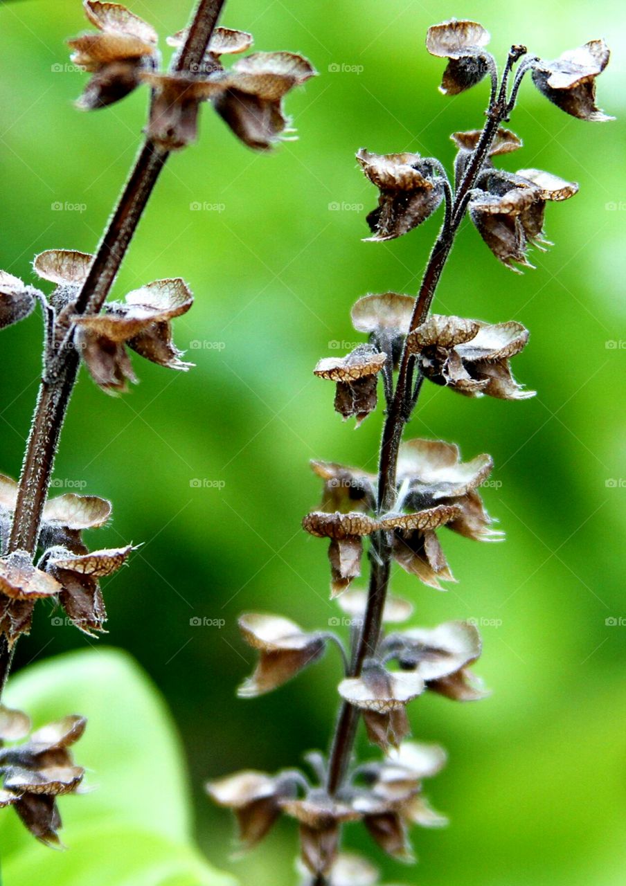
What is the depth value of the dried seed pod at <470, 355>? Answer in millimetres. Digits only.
101
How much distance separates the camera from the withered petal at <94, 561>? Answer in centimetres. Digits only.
8.9
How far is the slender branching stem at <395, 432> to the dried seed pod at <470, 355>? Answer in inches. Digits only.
0.3
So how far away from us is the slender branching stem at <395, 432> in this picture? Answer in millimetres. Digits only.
105
